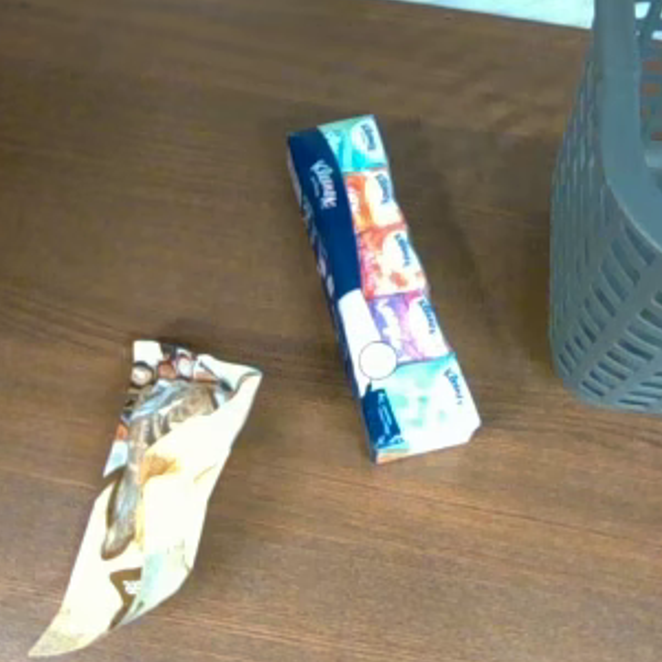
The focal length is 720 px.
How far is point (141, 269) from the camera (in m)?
0.58
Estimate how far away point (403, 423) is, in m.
0.47
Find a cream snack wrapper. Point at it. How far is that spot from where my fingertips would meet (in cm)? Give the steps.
Where the fingertips would meet: pixel (347, 571), depth ≈ 9.5 cm
Cream snack wrapper: pixel (192, 390), depth ≈ 47.6 cm
Ahead = object depth - fingertip depth = 47.6 - 9.5 = 38.1 cm
Right of the fingertips ≈ -10.7 cm
Down from the fingertips ≈ 1.4 cm
Distance = √(ahead² + right² + down²) = √(38.1² + (-10.7)² + 1.4²) = 39.6 cm
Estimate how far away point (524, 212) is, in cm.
60.7
